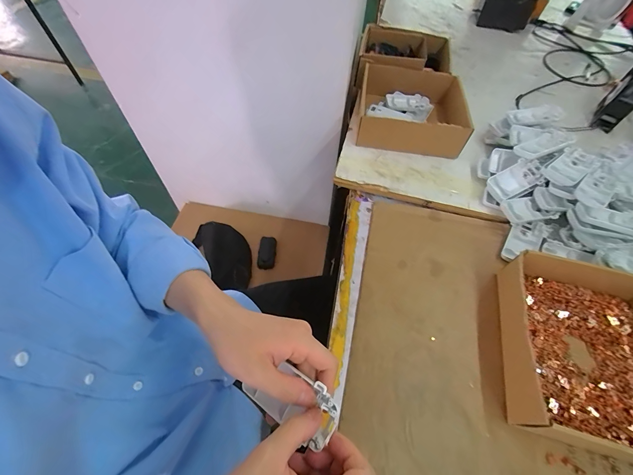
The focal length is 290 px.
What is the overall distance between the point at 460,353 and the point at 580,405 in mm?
127

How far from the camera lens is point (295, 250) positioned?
0.915m

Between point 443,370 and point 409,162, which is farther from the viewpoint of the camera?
point 409,162

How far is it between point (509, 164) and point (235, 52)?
0.571 m

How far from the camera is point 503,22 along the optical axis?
2.786 feet

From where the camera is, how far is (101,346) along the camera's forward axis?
0.317m

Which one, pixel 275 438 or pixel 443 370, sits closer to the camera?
pixel 275 438

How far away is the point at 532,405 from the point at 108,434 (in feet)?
1.500

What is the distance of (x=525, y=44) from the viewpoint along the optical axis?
84.1 cm

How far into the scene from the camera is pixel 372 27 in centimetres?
70.9

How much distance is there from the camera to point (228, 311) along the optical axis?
28.6 centimetres

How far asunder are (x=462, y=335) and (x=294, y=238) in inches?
24.17

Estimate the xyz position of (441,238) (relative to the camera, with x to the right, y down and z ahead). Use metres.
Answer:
(0.211, 0.002, 0.488)

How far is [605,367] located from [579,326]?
0.173ft

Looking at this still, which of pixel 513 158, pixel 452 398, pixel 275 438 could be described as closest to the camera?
pixel 275 438

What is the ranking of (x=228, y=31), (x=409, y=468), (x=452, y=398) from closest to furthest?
(x=409, y=468) < (x=452, y=398) < (x=228, y=31)

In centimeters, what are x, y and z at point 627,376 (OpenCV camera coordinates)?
(38.3, 17.1, 35.6)

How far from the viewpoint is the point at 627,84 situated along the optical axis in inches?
23.65

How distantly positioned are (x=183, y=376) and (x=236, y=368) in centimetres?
19.9

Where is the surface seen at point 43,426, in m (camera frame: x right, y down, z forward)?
(-0.232, 0.160, 0.245)

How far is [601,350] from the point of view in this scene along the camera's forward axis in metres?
0.381

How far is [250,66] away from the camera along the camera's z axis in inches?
23.91

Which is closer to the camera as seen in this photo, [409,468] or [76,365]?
[76,365]
